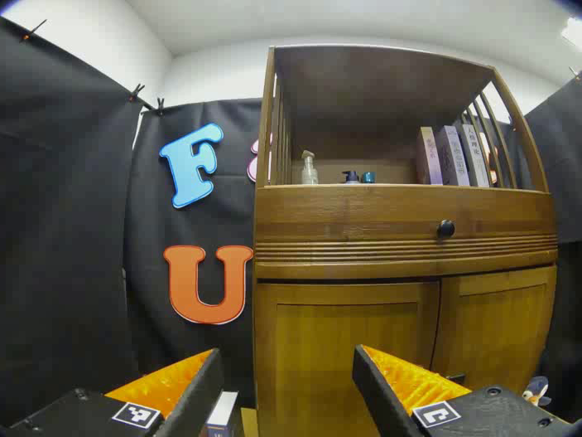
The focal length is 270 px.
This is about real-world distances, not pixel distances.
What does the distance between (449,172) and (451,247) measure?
38.9 cm

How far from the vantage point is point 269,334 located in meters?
0.340

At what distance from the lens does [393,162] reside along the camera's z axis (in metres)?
0.806

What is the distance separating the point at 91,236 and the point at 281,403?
2.381 ft

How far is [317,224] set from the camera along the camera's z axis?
36.7cm

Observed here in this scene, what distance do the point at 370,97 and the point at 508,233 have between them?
551 millimetres

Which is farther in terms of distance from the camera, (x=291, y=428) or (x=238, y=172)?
(x=238, y=172)

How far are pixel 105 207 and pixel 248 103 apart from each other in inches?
28.41

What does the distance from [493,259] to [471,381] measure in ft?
0.791

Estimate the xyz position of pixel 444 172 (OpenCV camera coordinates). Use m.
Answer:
(0.429, -0.151, 0.648)

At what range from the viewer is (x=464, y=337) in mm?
307

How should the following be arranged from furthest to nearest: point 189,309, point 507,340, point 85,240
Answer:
point 189,309 > point 85,240 > point 507,340

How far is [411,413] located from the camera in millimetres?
65

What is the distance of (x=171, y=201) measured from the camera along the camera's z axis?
87.4 centimetres

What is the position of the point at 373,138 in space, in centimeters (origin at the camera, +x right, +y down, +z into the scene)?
(27.8, -31.1, 82.9)

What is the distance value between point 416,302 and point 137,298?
33.60 inches

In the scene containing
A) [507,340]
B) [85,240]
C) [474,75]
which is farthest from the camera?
[85,240]

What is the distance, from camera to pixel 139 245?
0.794 m

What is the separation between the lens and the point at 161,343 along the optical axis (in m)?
0.750

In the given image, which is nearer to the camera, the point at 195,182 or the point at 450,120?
the point at 450,120

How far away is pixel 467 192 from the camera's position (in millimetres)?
355

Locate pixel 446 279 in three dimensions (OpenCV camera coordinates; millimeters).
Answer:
(228, 99, 331)

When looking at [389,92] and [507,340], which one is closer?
[507,340]
